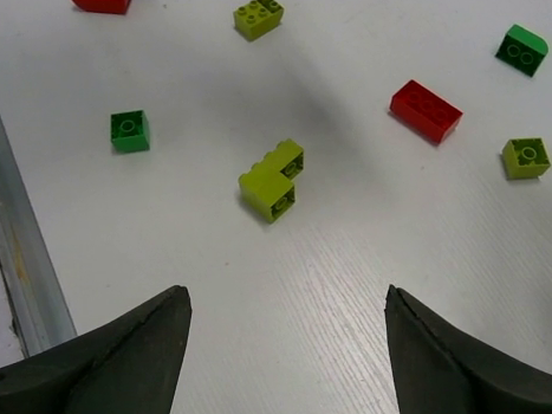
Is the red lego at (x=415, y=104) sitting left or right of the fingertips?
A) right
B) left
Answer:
A) right
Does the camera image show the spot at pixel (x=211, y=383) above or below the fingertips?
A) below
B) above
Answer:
A) below
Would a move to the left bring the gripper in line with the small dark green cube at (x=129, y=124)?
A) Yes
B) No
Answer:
A) Yes
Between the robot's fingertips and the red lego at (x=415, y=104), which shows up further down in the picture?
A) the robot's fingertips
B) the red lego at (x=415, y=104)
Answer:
A) the robot's fingertips
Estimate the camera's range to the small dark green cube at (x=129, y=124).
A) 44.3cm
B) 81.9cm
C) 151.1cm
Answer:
A) 44.3cm
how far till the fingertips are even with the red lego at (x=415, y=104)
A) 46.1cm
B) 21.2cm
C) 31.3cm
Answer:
C) 31.3cm
